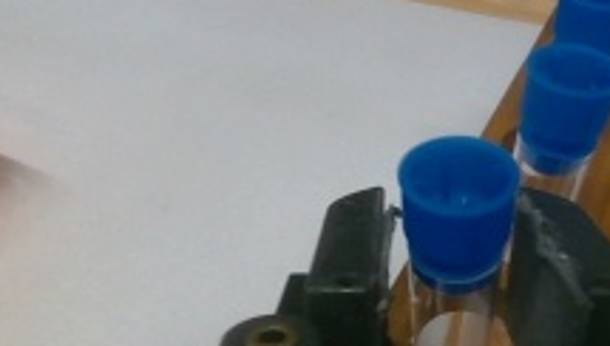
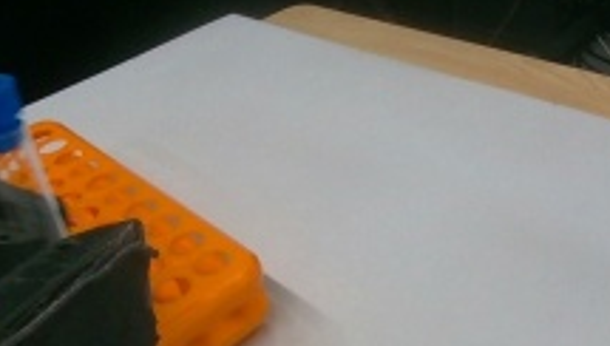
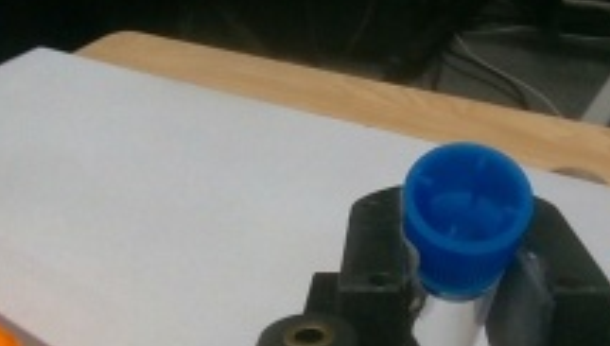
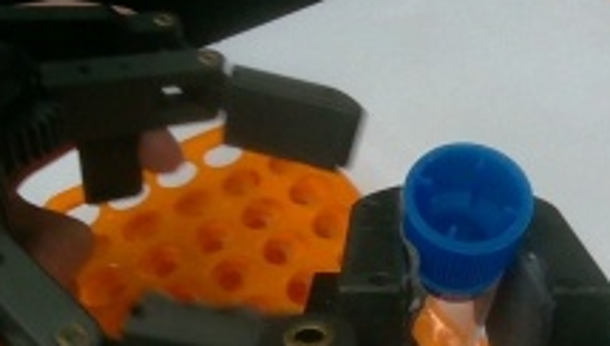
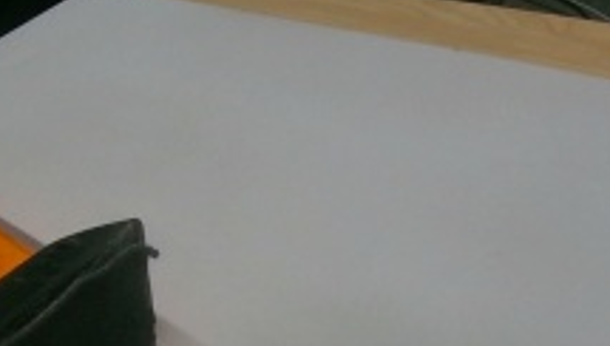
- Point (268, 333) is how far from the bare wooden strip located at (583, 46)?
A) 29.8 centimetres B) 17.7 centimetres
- A
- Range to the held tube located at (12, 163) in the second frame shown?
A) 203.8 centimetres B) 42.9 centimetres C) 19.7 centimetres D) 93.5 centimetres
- C
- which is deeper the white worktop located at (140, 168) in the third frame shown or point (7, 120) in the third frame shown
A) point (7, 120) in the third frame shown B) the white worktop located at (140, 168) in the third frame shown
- A
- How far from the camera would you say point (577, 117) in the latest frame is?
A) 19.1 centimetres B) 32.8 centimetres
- B
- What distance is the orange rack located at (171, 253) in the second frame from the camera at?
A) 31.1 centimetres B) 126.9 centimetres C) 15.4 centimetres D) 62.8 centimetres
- A
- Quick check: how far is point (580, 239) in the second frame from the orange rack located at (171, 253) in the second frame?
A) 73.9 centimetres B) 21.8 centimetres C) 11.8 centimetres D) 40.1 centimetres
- B
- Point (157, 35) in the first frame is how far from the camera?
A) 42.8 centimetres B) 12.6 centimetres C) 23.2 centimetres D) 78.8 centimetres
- A
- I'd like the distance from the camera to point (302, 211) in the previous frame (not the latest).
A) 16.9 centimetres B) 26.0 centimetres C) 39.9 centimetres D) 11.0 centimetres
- B
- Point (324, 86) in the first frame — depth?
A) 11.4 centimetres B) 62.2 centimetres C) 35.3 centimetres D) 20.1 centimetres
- C
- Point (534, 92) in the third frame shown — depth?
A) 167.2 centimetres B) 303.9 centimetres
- A
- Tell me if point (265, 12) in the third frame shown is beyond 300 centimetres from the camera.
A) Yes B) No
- B
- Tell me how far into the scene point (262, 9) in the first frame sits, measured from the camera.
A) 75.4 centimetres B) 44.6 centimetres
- B
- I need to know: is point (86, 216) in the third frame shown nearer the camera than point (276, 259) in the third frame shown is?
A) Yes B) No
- B
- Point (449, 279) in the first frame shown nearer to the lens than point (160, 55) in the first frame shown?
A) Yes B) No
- A
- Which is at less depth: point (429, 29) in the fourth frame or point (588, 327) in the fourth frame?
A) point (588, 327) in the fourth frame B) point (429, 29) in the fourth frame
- A
